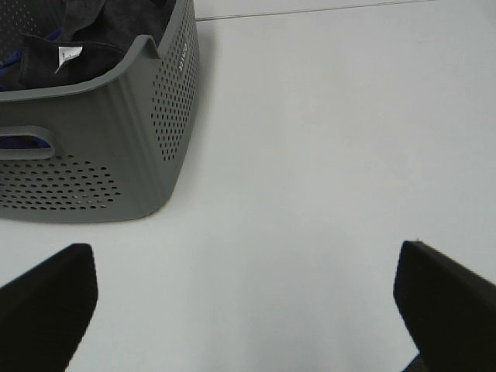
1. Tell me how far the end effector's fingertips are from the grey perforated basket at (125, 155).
The distance from the fingertips to the grey perforated basket at (125, 155) is 248 mm.
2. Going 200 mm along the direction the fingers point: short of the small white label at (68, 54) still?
Yes.
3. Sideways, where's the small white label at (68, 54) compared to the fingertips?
The left-right offset of the small white label at (68, 54) with respect to the end effector is 196 mm to the left.
